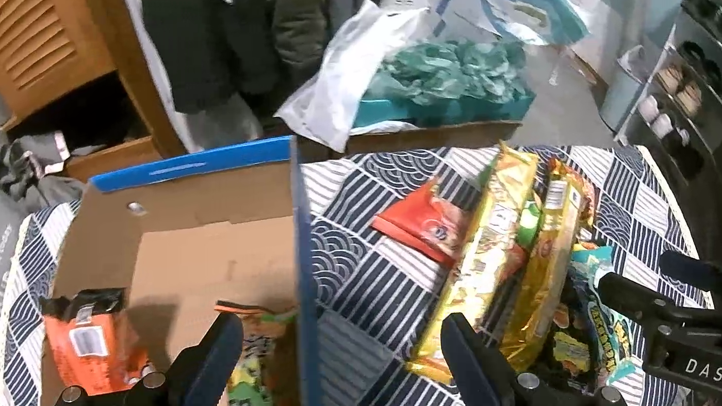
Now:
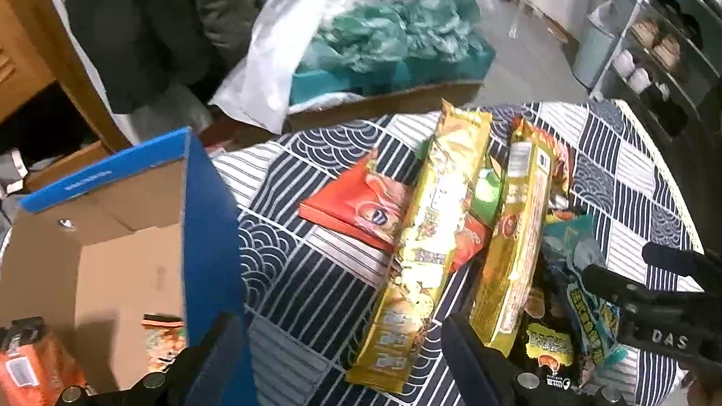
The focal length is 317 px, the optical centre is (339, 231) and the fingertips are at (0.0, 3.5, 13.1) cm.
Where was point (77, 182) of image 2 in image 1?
[164, 169]
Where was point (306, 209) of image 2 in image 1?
[379, 221]
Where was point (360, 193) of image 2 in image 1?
[425, 212]
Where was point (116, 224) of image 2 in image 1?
[188, 215]
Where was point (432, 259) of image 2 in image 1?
[487, 269]
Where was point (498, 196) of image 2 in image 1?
[537, 224]
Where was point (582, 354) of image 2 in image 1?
[598, 362]
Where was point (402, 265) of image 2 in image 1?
[463, 272]
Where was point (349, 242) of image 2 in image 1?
[411, 253]
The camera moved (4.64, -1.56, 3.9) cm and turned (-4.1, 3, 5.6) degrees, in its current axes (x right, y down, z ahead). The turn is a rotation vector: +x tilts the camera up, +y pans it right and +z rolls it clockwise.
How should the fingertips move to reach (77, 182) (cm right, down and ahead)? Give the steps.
In image 1: (164, 169)
Lens distortion: too large to triangulate
Estimated depth ≈ 19.4 cm
Right of the camera ≈ -21.8 cm
Down from the camera ≈ -4.1 cm
From the fingertips = (right, down, depth) − fingertips = (-21.8, -4.1, 19.4) − (0.0, 3.5, 13.1) = (-21.8, -7.6, 6.3) cm
Would the fingertips close on that exact spot? no
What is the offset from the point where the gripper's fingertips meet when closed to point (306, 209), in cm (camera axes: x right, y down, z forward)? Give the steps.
In image 1: (379, 221)
Lens distortion: small
With the camera's turn undone = (379, 221) rotated by (4.1, -3, -5.6) degrees = (360, 195)
Parallax in x = 360 − 306 = 54 px
Pixels from centre = 360 − 339 = 21 px
Depth = (focal length × move right − pixels from centre × move ahead) ÷ parallax = (317 × 4.64 − 21 × 3.9) ÷ 54 = (1470.88 − 81.9) ÷ 54 = 1388.98 ÷ 54 = 25.7 cm
Right of the camera = (x − centre x) × depth ÷ focal length = (306 − 339) × 25.7 ÷ 317 = -2.7 cm
Down from the camera = (y − centre y) × depth ÷ focal length = (209 − 231) × 25.7 ÷ 317 = -1.8 cm
From the fingertips = (right, down, depth) − fingertips = (-2.7, -1.8, 25.7) − (0.0, 3.5, 13.1) = (-2.7, -5.3, 12.6) cm
Would the fingertips close on that exact spot? no
